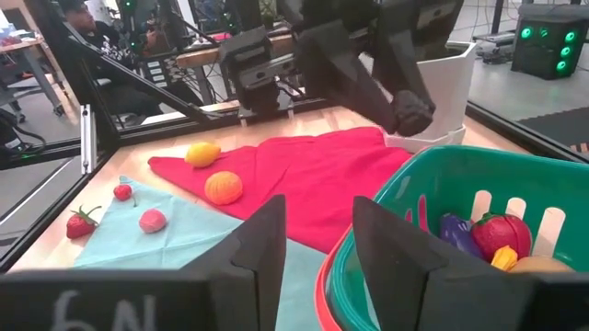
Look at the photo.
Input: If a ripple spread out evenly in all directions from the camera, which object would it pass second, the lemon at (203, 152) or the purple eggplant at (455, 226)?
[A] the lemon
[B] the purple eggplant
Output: A
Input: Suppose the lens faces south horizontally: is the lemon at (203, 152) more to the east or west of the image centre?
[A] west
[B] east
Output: B
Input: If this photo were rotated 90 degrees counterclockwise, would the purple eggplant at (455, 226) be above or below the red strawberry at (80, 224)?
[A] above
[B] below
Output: A
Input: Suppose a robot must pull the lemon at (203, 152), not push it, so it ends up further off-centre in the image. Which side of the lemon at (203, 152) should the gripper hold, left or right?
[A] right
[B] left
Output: B
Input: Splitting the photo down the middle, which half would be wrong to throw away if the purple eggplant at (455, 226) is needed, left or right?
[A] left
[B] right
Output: B
